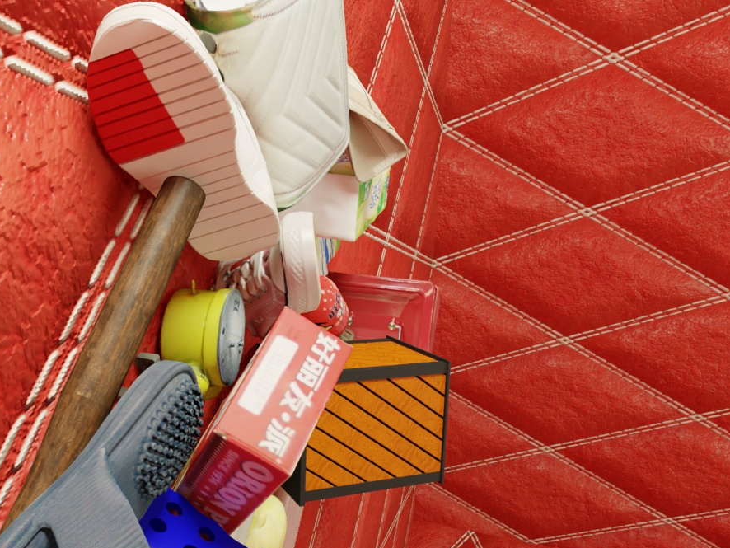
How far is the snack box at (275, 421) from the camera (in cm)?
59.4
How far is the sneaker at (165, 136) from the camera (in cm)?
55.0
